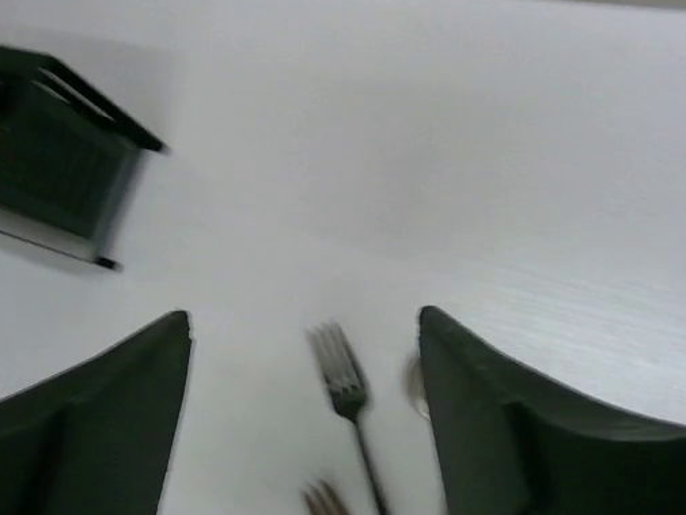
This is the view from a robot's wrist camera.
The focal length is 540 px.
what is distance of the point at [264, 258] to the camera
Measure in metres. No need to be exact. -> Roughly 0.38 metres from the viewpoint.
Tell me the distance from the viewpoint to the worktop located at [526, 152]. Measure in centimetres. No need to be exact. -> It's about 36 centimetres away.
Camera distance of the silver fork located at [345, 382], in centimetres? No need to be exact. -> Its depth is about 34 centimetres.
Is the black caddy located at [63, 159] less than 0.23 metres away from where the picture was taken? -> No
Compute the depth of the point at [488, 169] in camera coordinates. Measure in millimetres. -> Its depth is about 361 millimetres.
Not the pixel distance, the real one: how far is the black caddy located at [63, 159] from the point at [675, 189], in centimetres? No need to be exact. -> It comes to 38 centimetres.
